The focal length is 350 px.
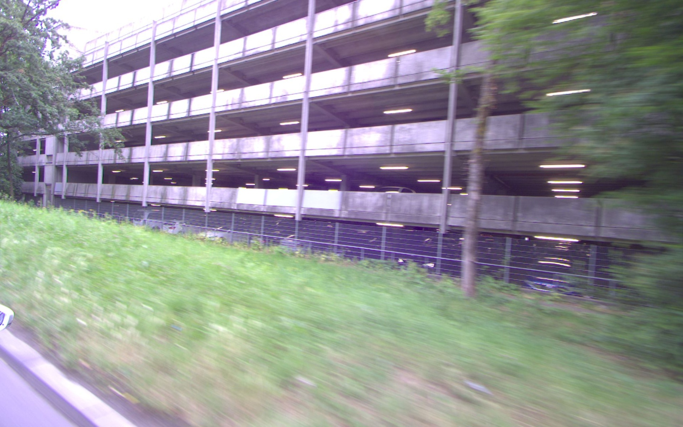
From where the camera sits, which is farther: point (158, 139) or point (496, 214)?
point (158, 139)

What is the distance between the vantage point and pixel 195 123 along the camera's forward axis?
79.7 feet

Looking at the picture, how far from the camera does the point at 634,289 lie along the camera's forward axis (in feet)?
16.4

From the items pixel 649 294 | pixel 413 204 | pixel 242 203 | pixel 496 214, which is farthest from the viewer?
pixel 242 203

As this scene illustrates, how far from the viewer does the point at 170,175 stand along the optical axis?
3490cm

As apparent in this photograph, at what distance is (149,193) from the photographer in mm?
25976

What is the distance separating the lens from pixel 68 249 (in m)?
5.99

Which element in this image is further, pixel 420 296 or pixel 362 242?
pixel 362 242

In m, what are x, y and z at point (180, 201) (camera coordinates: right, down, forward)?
(-10.93, -1.36, 23.66)

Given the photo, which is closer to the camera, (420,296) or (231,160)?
(420,296)

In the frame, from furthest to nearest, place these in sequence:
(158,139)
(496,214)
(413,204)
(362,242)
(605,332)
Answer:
(158,139) > (362,242) > (413,204) > (496,214) > (605,332)

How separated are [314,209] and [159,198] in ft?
45.9

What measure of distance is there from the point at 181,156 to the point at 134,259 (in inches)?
780

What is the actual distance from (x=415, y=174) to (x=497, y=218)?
879 cm

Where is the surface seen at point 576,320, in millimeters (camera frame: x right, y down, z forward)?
(5599, 2241, 8412)

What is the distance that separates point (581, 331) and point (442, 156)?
28.9 ft

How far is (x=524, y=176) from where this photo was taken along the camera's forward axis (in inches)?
748

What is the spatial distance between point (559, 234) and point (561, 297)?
6.69ft

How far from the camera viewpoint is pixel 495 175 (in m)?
18.1

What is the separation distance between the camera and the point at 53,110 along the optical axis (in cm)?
1925

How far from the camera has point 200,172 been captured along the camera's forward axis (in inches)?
1168

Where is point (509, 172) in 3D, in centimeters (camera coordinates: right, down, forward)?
(861, -251, 1820)

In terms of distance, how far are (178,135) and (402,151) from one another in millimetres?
22693
